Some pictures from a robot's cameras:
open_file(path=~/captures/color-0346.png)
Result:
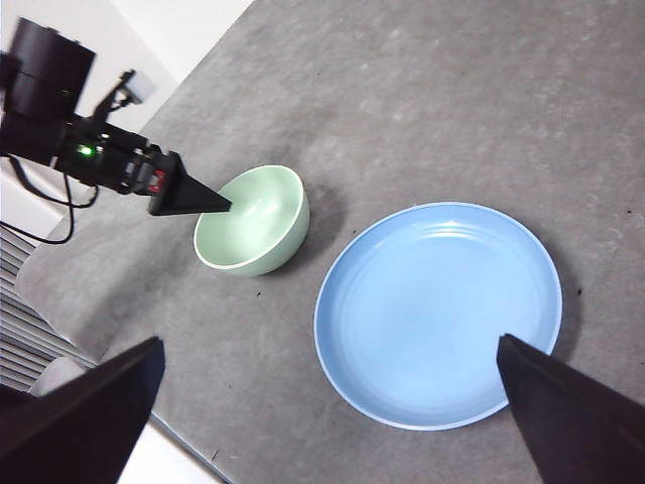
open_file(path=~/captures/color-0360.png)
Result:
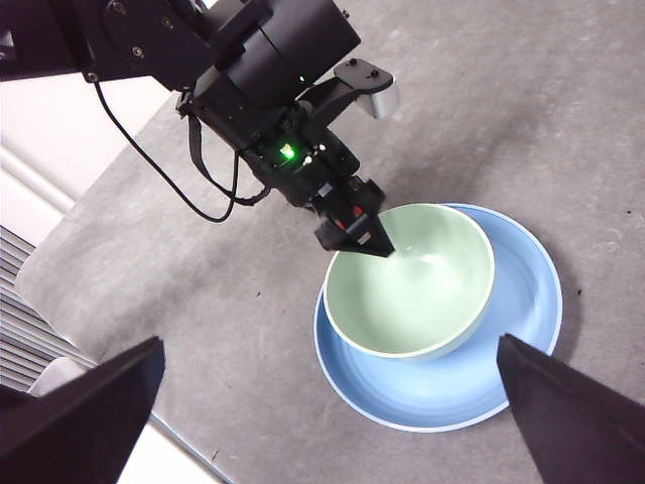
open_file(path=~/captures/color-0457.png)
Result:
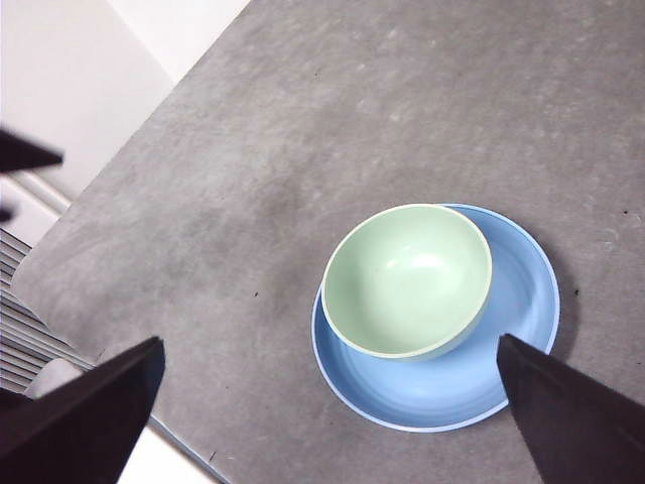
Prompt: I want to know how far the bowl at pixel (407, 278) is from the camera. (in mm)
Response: 410mm

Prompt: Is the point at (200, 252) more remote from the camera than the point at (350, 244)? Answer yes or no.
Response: yes

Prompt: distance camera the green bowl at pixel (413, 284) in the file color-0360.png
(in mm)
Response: 398mm

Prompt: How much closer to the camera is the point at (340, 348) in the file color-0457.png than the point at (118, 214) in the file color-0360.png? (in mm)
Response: 300mm

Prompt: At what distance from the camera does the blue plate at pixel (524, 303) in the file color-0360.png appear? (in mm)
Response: 353mm

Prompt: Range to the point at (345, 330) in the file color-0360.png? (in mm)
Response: 354mm

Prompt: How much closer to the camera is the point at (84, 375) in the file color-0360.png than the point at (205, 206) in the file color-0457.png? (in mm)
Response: 510mm

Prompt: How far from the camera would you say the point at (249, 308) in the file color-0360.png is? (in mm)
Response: 475mm

